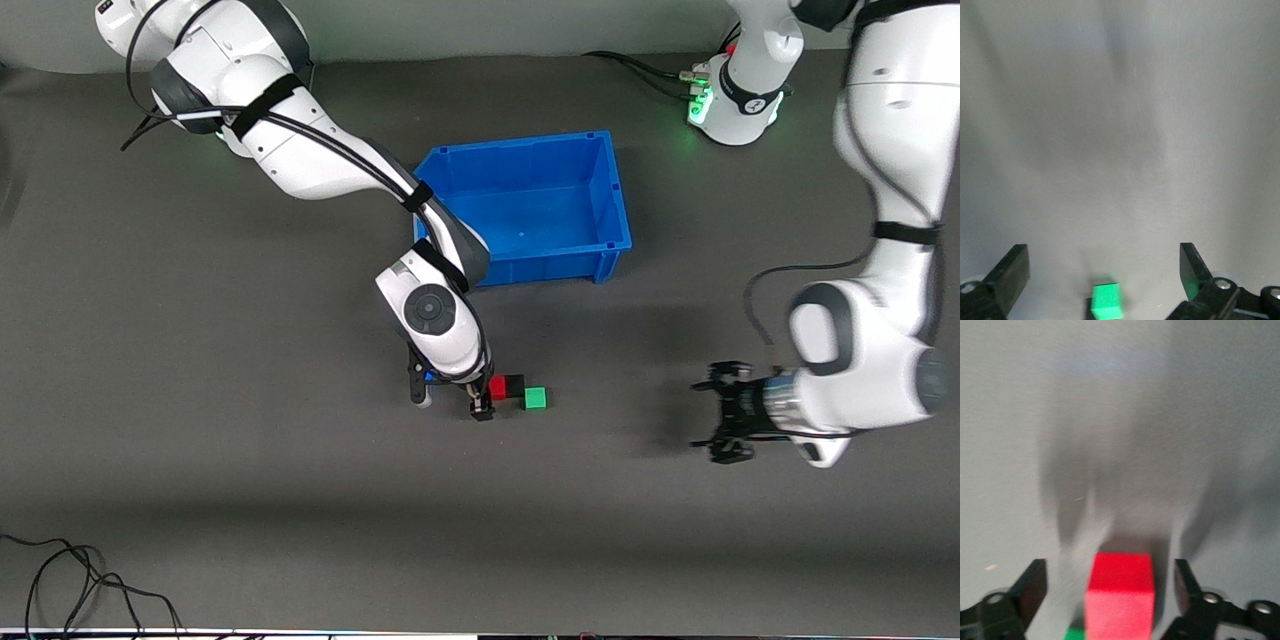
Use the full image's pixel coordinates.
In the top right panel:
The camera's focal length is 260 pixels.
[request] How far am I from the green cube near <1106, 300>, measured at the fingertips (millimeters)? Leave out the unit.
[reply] 247
